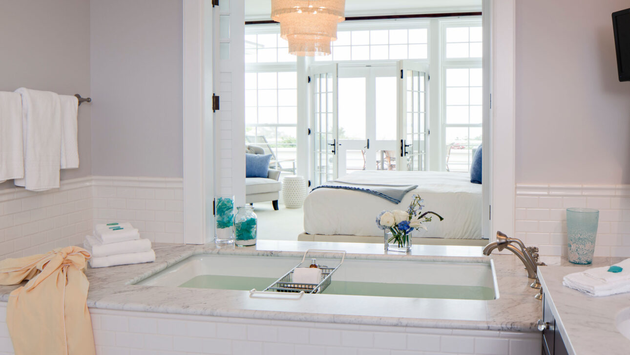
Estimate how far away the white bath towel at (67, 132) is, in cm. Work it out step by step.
Edge pixels: (68, 95), (69, 168)
Real size: about 37.6 cm
Size in pixels = sqrt((69 - 68)^2 + (168 - 95)^2) = 73 px
Focal length: about 520 px
Distance from the camera = focal length * real size / size in pixels = 520 * 37.6 / 73 = 267.8 cm
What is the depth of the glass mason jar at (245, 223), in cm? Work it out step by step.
Edge pixels: (245, 205), (245, 246)
Real size: about 21.7 cm
Size in pixels = 246 - 205 = 41 px
Distance from the camera = focal length * real size / size in pixels = 520 * 21.7 / 41 = 275.2 cm
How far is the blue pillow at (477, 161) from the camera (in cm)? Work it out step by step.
Edge pixels: (480, 144), (480, 184)
Real size: about 38.1 cm
Size in pixels = 184 - 144 = 40 px
Distance from the camera = focal length * real size / size in pixels = 520 * 38.1 / 40 = 495.3 cm
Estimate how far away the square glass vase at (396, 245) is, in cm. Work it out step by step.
Edge pixels: (383, 242), (411, 242)
Real size: about 13.9 cm
Size in pixels = 411 - 383 = 28 px
Distance from the camera = focal length * real size / size in pixels = 520 * 13.9 / 28 = 258.1 cm
